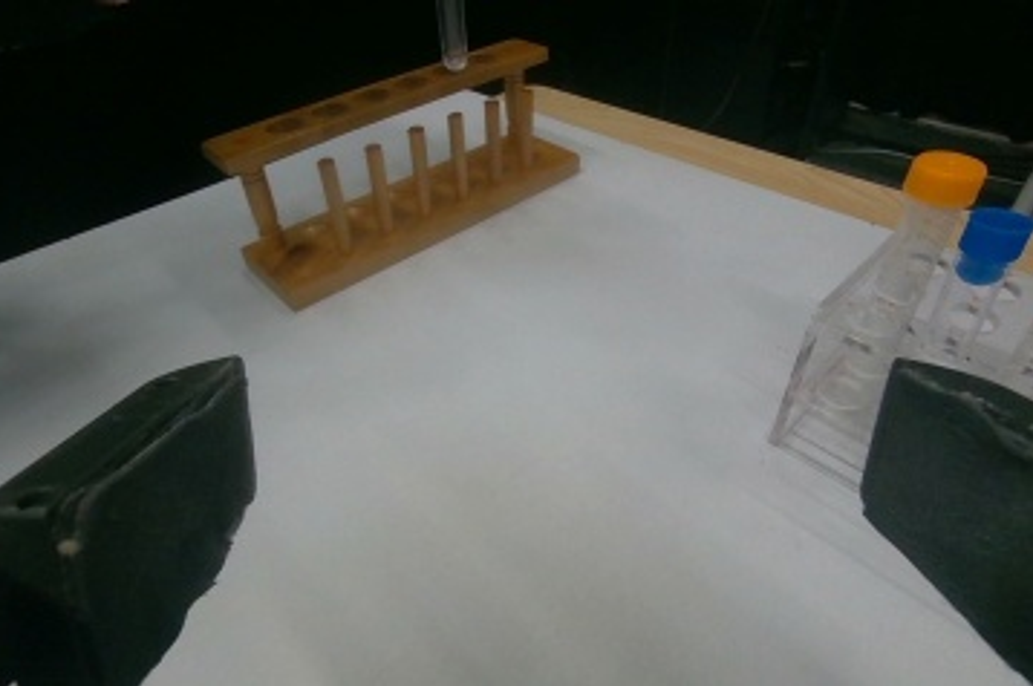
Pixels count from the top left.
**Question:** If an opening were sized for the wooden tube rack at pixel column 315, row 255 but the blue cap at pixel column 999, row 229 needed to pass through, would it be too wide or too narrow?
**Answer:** Too wide.

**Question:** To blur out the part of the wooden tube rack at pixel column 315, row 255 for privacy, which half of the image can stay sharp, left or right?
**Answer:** Right.

